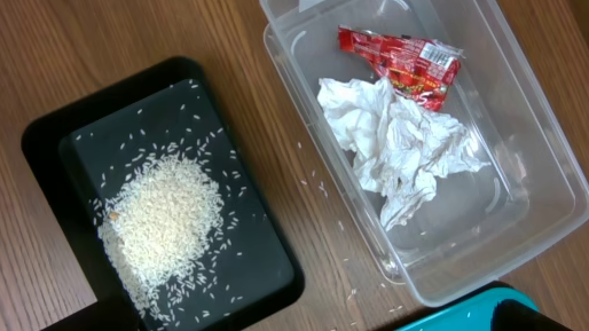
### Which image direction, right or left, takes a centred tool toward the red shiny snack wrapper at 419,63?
Right.

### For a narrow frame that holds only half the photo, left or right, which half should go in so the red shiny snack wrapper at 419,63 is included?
Right.

